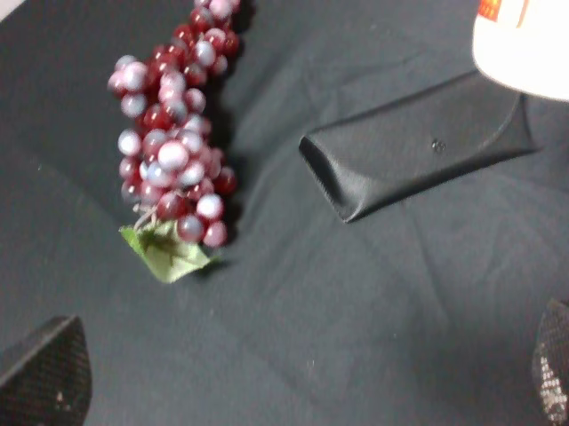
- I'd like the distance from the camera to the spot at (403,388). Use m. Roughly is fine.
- about 0.36 m
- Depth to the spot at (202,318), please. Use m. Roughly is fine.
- about 0.38 m
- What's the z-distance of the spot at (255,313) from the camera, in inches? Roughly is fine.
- about 15 in
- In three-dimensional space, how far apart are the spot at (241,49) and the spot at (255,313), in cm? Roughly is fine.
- about 24 cm
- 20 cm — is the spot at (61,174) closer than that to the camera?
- nope
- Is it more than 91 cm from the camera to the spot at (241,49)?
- nope
